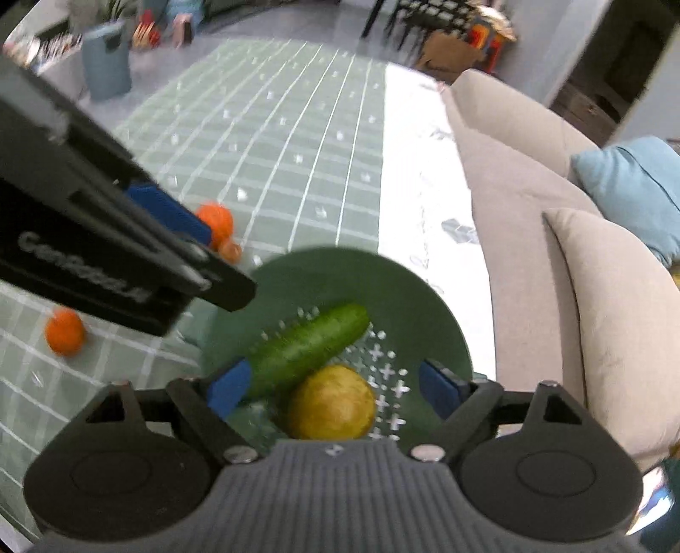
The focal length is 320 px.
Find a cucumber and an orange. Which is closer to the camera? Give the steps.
Cucumber: pixel (279, 363), depth ≈ 21.3 cm
Orange: pixel (216, 215), depth ≈ 29.3 cm
Depths: 21.3 < 29.3
Answer: cucumber
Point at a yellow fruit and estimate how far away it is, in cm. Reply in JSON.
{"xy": [334, 404], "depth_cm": 20.6}
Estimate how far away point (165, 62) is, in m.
1.384
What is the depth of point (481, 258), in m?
0.399
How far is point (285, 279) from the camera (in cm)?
25.2
